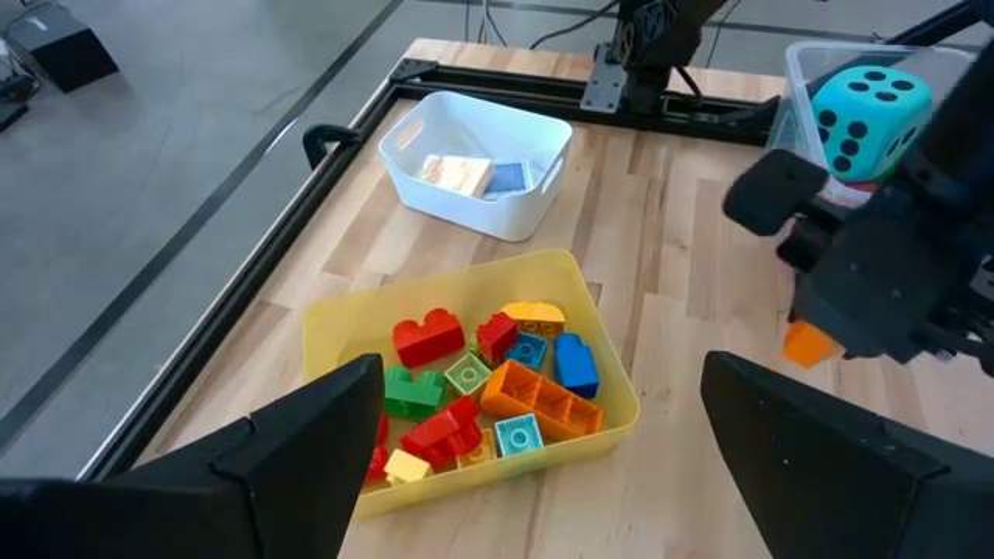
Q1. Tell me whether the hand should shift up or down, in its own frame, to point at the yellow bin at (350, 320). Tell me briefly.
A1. The gripper should go down.

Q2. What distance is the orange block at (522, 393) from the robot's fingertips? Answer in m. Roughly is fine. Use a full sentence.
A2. Right now, the orange block at (522, 393) is 0.31 meters from the gripper tips.

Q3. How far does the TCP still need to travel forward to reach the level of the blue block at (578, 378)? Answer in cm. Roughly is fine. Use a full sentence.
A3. The axial distance from the jaws to the blue block at (578, 378) is 28 centimeters.

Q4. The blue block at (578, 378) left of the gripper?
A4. no

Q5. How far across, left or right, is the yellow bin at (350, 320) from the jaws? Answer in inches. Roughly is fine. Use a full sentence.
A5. The off-center distance of the yellow bin at (350, 320) from the gripper centerline is 6 inches to the left.

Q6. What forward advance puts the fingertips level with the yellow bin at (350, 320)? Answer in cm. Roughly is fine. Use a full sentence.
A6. In the gripper's forward direction, the gap from the tips to the yellow bin at (350, 320) measures 34 centimeters.

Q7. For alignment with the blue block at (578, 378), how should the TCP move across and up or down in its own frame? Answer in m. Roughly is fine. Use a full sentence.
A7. It's 0.06 meters to the right and 0.17 meters down in the gripper's frame.

